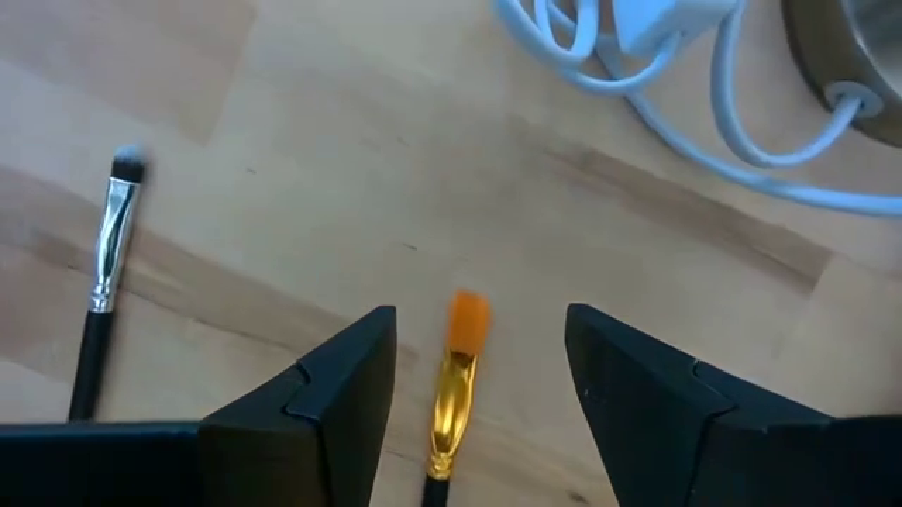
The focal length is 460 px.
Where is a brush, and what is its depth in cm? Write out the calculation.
Location: (471, 310)
Edges: (436, 397), (471, 403)
Apparent size = sqrt((471 - 436)**2 + (403 - 397)**2) = 36 px
Real size ~ 1.1 cm
Depth = focal length * real size / apparent size = 460 * 1.1 / 36 = 14.1 cm
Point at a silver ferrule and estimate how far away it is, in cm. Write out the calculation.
Location: (114, 234)
Edges: (98, 311), (125, 180)
Apparent size = sqrt((125 - 98)**2 + (311 - 180)**2) = 134 px
Real size ~ 4.2 cm
Depth = focal length * real size / apparent size = 460 * 4.2 / 134 = 14.4 cm
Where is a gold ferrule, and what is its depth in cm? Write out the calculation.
Location: (458, 364)
Edges: (443, 478), (460, 354)
Apparent size = sqrt((460 - 443)**2 + (478 - 354)**2) = 125 px
Real size ~ 3.9 cm
Depth = focal length * real size / apparent size = 460 * 3.9 / 125 = 14.4 cm
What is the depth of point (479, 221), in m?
0.14
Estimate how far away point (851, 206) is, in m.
0.12
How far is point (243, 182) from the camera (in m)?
0.14
